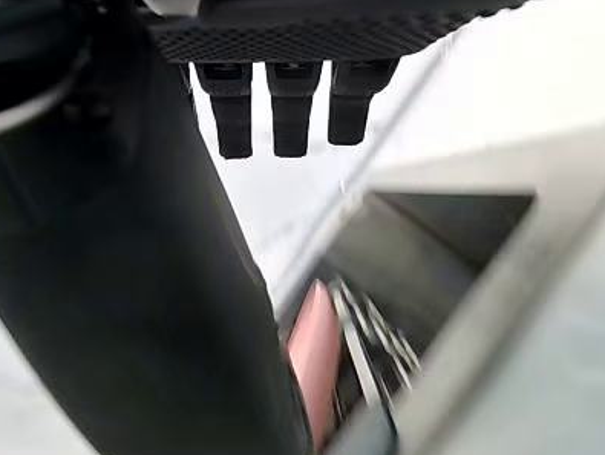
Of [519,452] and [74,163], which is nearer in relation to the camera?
[74,163]

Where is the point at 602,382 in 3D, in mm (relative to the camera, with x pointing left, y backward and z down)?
(-92, -156, 47)

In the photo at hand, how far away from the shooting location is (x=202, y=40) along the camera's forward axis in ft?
0.199

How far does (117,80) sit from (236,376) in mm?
39

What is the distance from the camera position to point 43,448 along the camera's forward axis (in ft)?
1.921

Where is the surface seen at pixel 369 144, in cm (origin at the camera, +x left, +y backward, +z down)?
(-8.3, -58.8, -10.4)

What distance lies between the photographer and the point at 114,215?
4.5 cm

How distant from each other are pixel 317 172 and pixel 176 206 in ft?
1.795

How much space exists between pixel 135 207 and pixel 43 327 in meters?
0.017

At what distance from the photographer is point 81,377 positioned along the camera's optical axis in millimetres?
55

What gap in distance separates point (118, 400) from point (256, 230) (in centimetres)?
54.4

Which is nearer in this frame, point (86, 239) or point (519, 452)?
point (86, 239)

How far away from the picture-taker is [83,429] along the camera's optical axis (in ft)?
0.222

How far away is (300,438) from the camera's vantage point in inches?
3.00

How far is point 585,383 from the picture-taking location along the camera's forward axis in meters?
0.159

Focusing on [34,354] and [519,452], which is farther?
[519,452]

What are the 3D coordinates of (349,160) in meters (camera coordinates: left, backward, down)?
(-0.059, -0.591, -0.085)

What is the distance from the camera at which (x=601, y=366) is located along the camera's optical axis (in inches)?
6.23

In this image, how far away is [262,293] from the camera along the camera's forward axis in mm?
73
